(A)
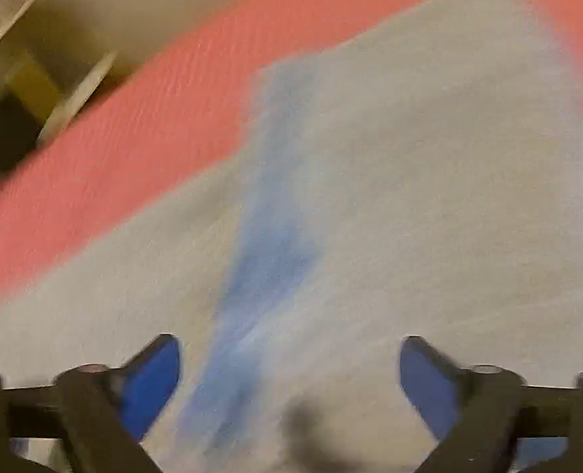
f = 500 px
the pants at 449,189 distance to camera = 19.7 centimeters
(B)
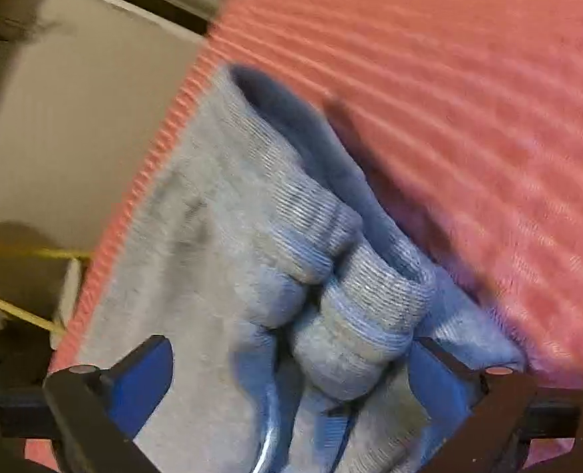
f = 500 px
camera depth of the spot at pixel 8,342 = 195.8 centimeters
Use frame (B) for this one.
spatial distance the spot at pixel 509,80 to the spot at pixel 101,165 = 195.6 centimeters
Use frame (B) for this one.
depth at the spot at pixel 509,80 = 18.6 centimeters
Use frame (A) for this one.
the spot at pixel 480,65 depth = 22.6 centimeters
